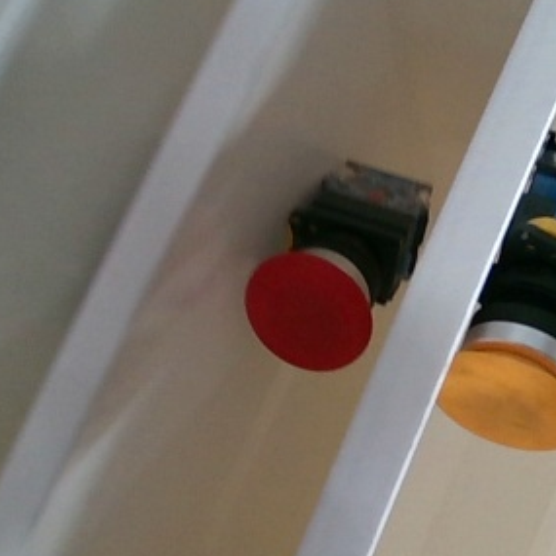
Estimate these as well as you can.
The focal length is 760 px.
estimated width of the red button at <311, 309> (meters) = 0.035
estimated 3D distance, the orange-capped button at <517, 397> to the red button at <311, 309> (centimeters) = 6.2
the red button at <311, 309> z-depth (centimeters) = 21.5
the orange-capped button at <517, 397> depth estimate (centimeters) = 19.4
